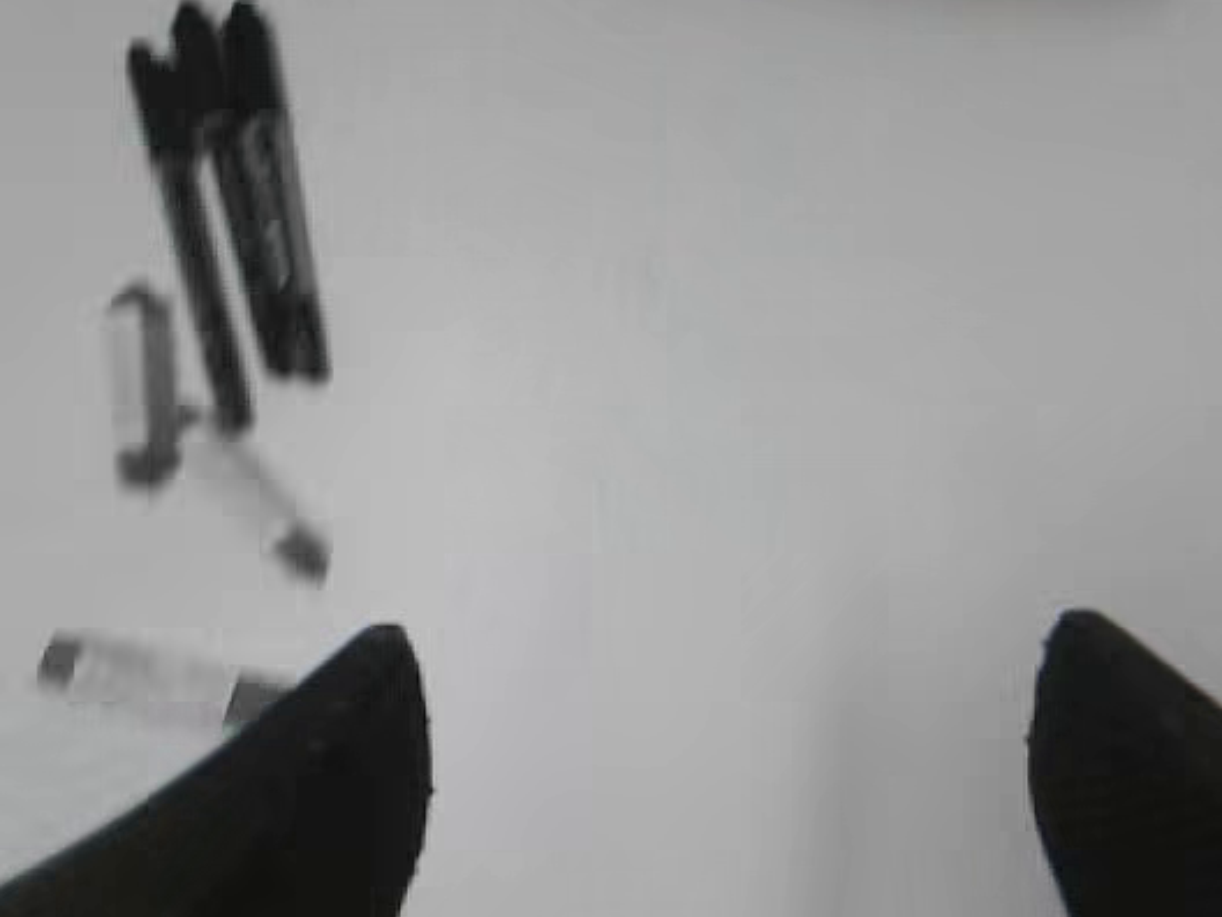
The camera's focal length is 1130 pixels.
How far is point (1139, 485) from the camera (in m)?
0.33
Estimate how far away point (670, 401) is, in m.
0.34
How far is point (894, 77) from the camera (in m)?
0.36
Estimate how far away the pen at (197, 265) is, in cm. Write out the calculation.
Actual size ≈ 12.5 cm
Opposite edges: (147, 47), (237, 432)
Size in the image = sqrt((237 - 147)^2 + (432 - 47)^2) = 395 px
Depth = focal length * actual size / size in the image = 1130 * 12.5 / 395 = 35.8 cm
